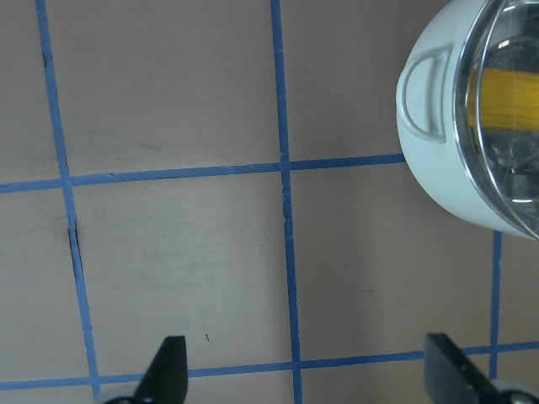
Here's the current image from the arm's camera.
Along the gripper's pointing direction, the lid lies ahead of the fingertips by 18.4 centimeters.
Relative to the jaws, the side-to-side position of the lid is 17.9 centimeters to the right.
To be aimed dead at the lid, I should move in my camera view up.
